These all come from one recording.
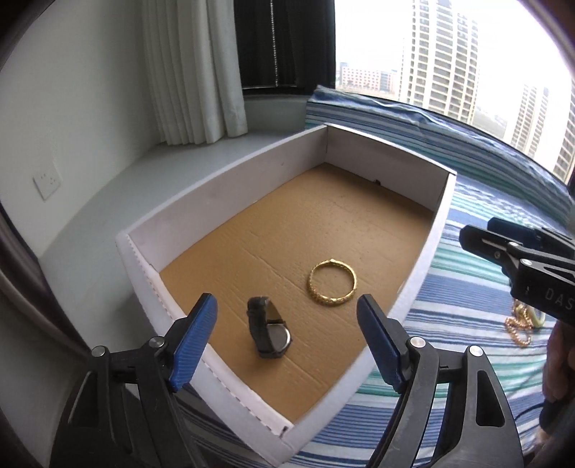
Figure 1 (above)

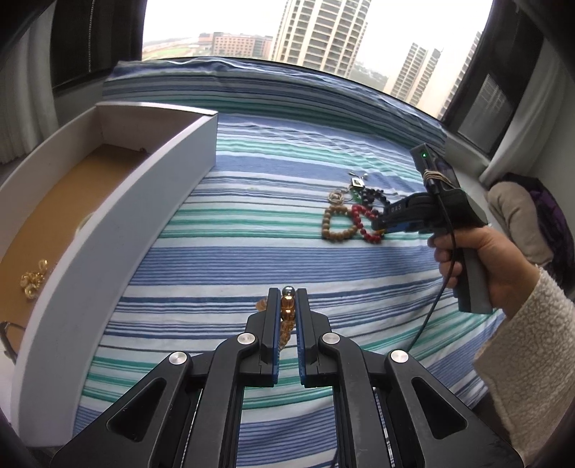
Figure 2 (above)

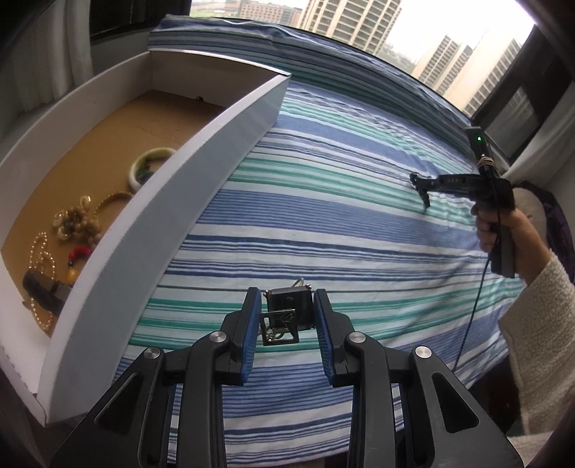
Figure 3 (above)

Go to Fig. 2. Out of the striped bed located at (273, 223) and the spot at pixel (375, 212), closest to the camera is the striped bed located at (273, 223).
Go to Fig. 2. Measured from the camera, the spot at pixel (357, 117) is 57.7 cm away.
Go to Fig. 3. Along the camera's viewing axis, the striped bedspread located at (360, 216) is 30.5 cm out.
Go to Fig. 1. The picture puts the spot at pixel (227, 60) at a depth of 49.7 cm.
